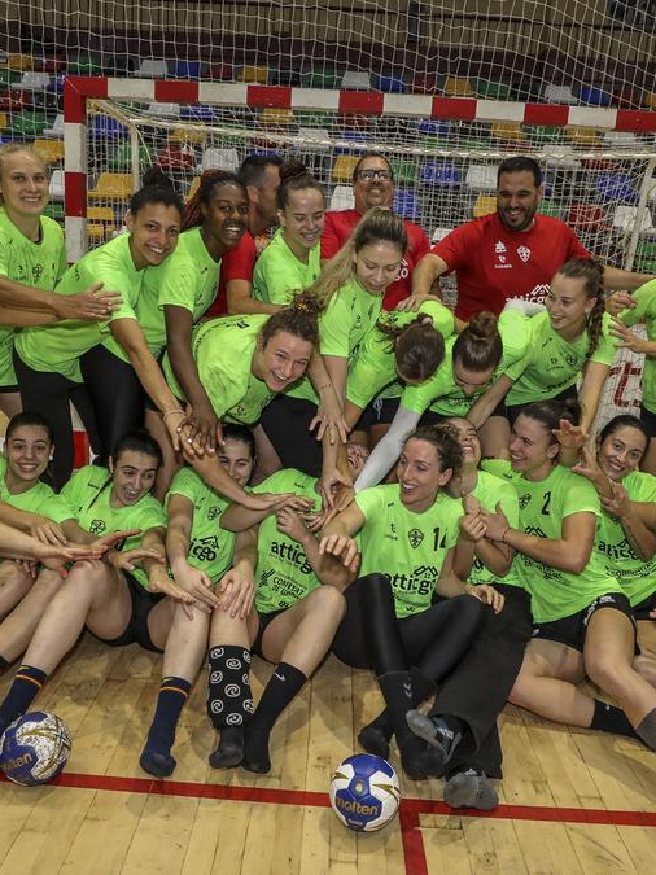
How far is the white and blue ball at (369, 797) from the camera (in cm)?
267.2
